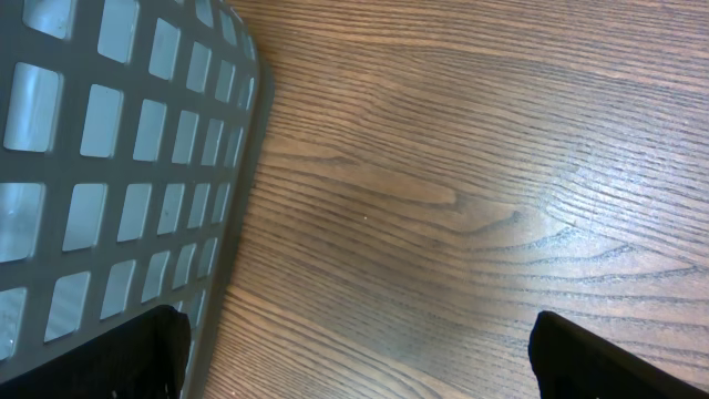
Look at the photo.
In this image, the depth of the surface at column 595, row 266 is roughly 21.0 cm.
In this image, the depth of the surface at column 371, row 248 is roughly 25.0 cm.
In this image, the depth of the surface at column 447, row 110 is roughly 23.4 cm.
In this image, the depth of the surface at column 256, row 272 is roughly 27.7 cm.
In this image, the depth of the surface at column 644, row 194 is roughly 20.2 cm.
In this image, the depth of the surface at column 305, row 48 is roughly 26.3 cm.
